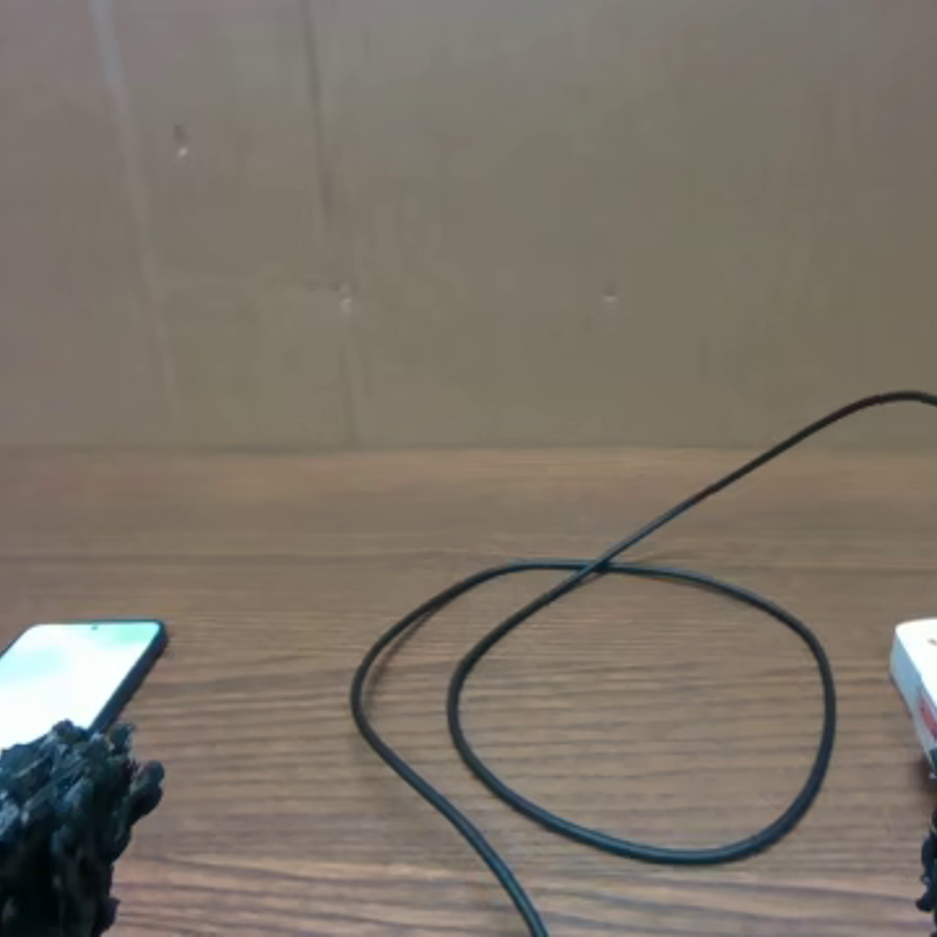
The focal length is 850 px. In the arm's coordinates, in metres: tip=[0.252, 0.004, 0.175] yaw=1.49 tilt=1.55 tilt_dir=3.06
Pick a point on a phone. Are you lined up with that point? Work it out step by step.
Phone: pixel (68, 672)
Spot straight below the gripper: below the image
Offset right in the image ~ -0.231 m
Offset up in the image ~ 0.247 m
Image right, in the arm's axes = (cos(yaw), sin(yaw)) = (cos(1.49), sin(1.49)) = (0.081, 0.997)
Image up, in the arm's axes = (-sin(yaw), cos(yaw)) = (-0.997, 0.081)
Move = offset right * image right + offset up * image up = -0.231 * (0.081, 0.997) + 0.247 * (-0.997, 0.081) = (-0.265, -0.210) m
Goal = tip + move = (0.252, 0.004) + (-0.265, -0.210) = (-0.013, -0.206) m
Length of the move = sqrt((-0.265)**2 + (-0.210)**2) = 0.338 m
Lined up (within 0.02 m)? 0.338 >= 0.02, so no
